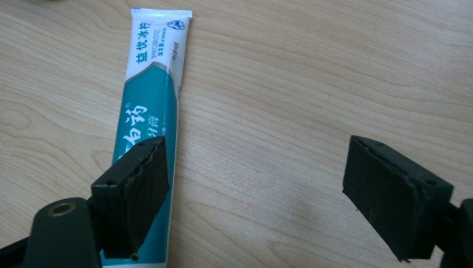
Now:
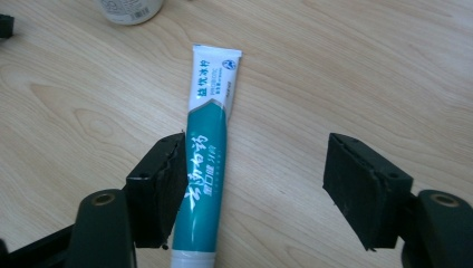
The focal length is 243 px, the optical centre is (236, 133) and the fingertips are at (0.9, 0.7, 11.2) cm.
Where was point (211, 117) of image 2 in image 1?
[153, 83]
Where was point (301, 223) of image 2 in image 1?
[287, 209]
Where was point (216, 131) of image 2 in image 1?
[160, 99]
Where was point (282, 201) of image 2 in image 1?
[258, 182]
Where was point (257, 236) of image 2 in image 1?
[227, 233]
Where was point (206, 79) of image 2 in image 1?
[147, 42]
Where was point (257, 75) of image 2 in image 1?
[213, 36]
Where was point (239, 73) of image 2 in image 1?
[190, 36]
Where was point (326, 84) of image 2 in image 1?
[298, 37]
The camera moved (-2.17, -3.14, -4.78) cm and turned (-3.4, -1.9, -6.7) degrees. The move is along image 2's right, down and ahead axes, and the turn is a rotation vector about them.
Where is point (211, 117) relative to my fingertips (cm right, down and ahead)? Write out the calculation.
In image 1: (153, 83)
Lens distortion: small
Corrected for the turn = (153, 83) rotated by (3.4, 1.9, 6.7) degrees = (168, 59)
Parallax in y = 59 - 117 = -58 px
Pixels from centre = 59 - 133 = -74 px
Depth = (focal length * move down - pixels from centre * move ahead) / parallax = (243 * (-3.14) - (-74) * (-4.78)) / (-58) = (-763.02 - 353.72) / (-58) = -1116.74 / (-58) = 19.3 cm
Right of the camera = (x - centre x) * depth / focal length = (211 - 236) * 19.3 / 243 = -2.0 cm
Down from the camera = (y - centre y) * depth / focal length = (117 - 133) * 19.3 / 243 = -1.3 cm
From the fingertips = (right, down, depth) - fingertips = (-2.0, -1.3, 19.3) - (0.9, 0.7, 11.2) = (-2.9, -2.0, 8.1) cm
If I closed now, would that point be between the fingertips? no
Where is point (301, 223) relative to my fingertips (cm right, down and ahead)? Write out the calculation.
In image 1: (287, 209)
Lens distortion: small
Corrected for the turn = (287, 209) rotated by (3.4, 1.9, 6.7) degrees = (286, 200)
Parallax in y = 200 - 223 = -23 px
Pixels from centre = 200 - 133 = 67 px
Depth = (focal length * move down - pixels from centre * move ahead) / parallax = (243 * (-3.14) - 67 * (-4.78)) / (-23) = (-763.02 - (-320.26)) / (-23) = -442.76 / (-23) = 19.3 cm
Right of the camera = (x - centre x) * depth / focal length = (301 - 236) * 19.3 / 243 = 5.2 cm
Down from the camera = (y - centre y) * depth / focal length = (223 - 133) * 19.3 / 243 = 7.1 cm
From the fingertips = (right, down, depth) - fingertips = (5.2, 7.1, 19.3) - (0.9, 0.7, 11.2) = (4.3, 6.4, 8.1) cm
If I closed now, would that point be between the fingertips? no
